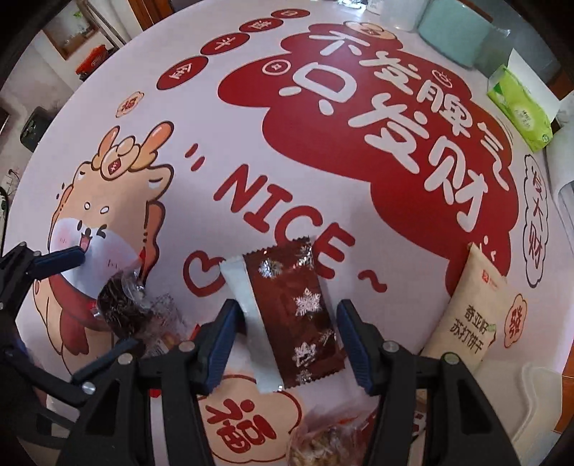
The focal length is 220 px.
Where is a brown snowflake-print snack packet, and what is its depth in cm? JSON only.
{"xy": [293, 348], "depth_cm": 10.9}
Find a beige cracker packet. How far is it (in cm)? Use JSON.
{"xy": [457, 337], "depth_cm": 10.7}
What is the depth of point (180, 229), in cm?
13.2
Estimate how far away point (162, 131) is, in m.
0.146
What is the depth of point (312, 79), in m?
0.153
